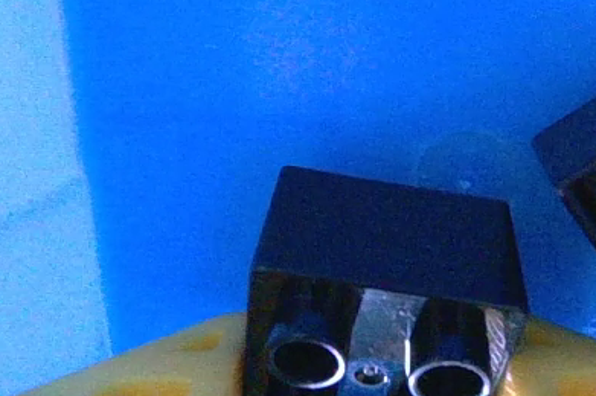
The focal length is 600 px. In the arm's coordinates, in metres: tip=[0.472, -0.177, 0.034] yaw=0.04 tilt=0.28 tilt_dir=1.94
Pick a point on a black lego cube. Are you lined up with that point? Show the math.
Black lego cube: at (392, 239)
Spot straight below the gripper: (365, 345)
Offset right in the picture ≈ 0.004 m
Offset up in the picture ≈ 0.023 m
Picture right, in the arm's axes = (cos(yaw), sin(yaw)) = (cos(0.04), sin(0.04)) = (0.999, 0.040)
Picture up, in the arm's axes = (-sin(yaw), cos(yaw)) = (-0.040, 0.999)
Move = offset right × picture right + offset up × picture up = 0.004 × (0.999, 0.040) + 0.023 × (-0.040, 0.999) = (0.003, 0.023) m
Goal = tip + move = (0.472, -0.177) + (0.003, 0.023) = (0.475, -0.154) m
Distance to move = √(0.003² + 0.023²) = 0.023 m
Lined up (within 0.02 m)? 0.023 ≥ 0.02, so no
